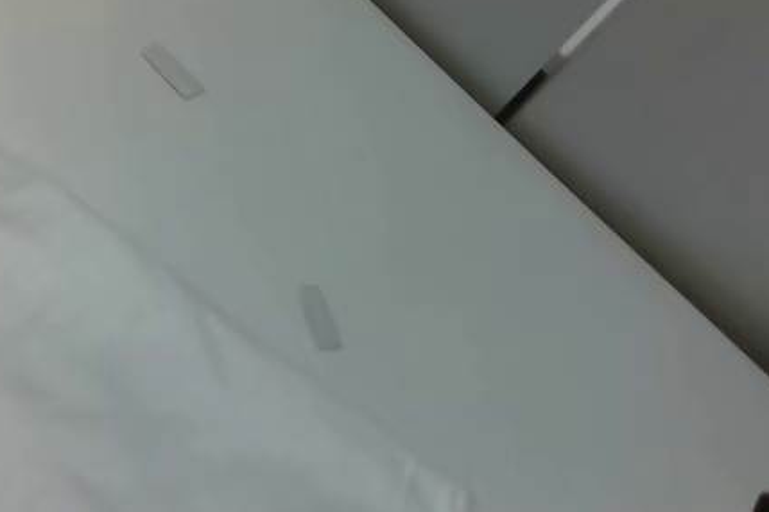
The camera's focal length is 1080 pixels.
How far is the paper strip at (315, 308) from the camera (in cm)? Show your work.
Real span: about 3.0 cm
Edges: (308, 285), (329, 349)
Span in pixels = sqrt((329 - 308)^2 + (349 - 285)^2) = 67 px
Depth = focal length * real span / span in pixels = 1080 * 3.0 / 67 = 48.4 cm
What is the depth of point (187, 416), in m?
0.422
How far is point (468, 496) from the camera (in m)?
0.457
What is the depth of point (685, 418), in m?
0.522
